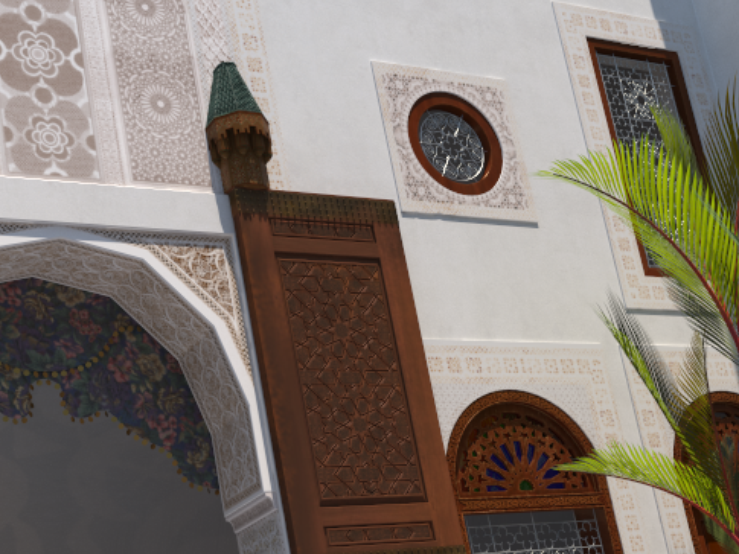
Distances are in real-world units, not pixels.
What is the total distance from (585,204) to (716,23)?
45.9 inches

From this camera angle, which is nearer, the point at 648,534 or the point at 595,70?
the point at 648,534

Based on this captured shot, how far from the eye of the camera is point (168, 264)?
3879mm

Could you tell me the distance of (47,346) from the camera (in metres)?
3.87

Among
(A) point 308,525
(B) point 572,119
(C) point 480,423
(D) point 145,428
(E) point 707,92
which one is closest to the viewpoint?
(A) point 308,525

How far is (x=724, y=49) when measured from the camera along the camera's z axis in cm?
557

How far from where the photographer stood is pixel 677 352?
4.85 m

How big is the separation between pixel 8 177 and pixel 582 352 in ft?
6.60

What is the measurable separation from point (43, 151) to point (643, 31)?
8.65 feet

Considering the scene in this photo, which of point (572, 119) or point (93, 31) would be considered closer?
point (93, 31)

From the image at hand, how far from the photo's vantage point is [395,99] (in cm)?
463

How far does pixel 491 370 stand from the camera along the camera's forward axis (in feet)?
14.3

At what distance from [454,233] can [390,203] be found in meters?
0.30

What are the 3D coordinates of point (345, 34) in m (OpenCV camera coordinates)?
(-0.09, -0.79, 4.64)

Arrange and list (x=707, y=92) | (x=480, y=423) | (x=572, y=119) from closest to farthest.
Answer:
1. (x=480, y=423)
2. (x=572, y=119)
3. (x=707, y=92)

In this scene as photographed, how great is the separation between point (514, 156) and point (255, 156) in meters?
1.11

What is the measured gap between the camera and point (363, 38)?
4.68 m

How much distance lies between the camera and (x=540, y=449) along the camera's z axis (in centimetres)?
436

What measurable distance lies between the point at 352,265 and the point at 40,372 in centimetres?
101

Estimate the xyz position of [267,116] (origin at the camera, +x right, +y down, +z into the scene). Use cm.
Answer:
(-32, -50, 431)

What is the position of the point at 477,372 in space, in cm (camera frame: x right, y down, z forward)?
(35, 31, 433)

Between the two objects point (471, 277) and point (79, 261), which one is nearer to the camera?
point (79, 261)

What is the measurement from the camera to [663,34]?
554 cm
